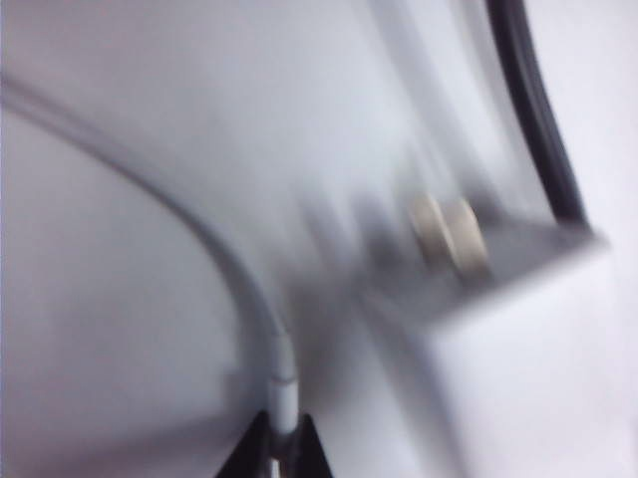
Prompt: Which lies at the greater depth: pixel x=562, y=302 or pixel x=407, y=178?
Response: pixel x=407, y=178

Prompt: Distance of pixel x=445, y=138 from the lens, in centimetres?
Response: 10.1

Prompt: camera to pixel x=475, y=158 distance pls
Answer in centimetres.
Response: 10.5

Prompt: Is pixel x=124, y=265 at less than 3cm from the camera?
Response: No

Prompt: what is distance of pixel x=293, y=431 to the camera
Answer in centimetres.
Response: 9.4

